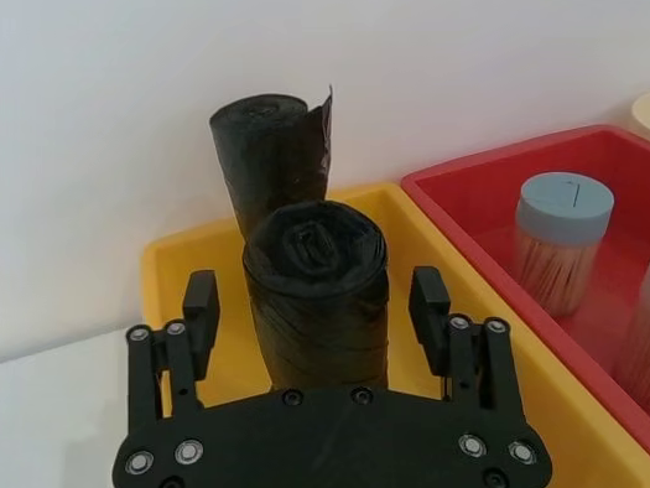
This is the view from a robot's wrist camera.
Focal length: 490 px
Q: What's the z-distance of the roll near column 315, row 299 from the camera? Don't use digits.
A: five inches
Q: What's the z-distance of point column 608, row 305 from the camera? Don't use digits.
A: thirteen inches
Q: What's the z-distance of point column 563, row 300 from the camera? Don't use digits.
A: twelve inches
Q: What's the z-distance of point column 591, row 352 from the camera? Don't use digits.
A: twelve inches
Q: What's the z-distance of point column 292, row 312 from the camera? Don't use digits.
A: five inches
